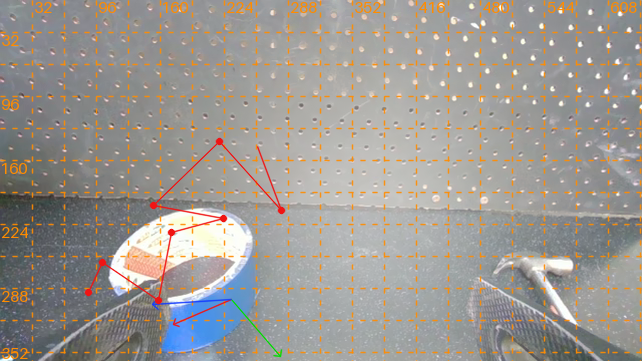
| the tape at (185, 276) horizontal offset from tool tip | 110 mm to the left. |
